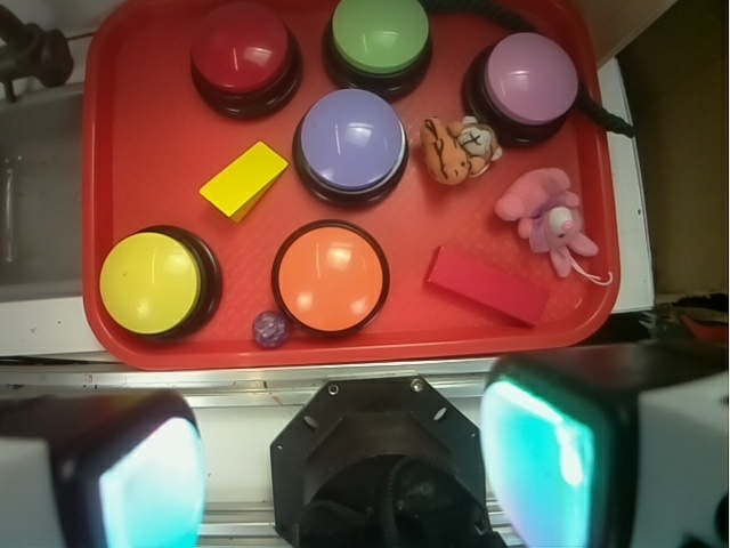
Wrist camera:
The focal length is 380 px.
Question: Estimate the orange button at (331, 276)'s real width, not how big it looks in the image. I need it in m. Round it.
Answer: 0.08 meters.

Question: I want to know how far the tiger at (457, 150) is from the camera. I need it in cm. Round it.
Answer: 27 centimeters.

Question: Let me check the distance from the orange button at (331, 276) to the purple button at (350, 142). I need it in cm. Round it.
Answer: 9 centimeters.

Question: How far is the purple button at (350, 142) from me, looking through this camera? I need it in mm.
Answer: 259 millimeters.

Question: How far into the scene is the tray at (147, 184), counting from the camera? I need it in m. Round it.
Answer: 0.29 meters.

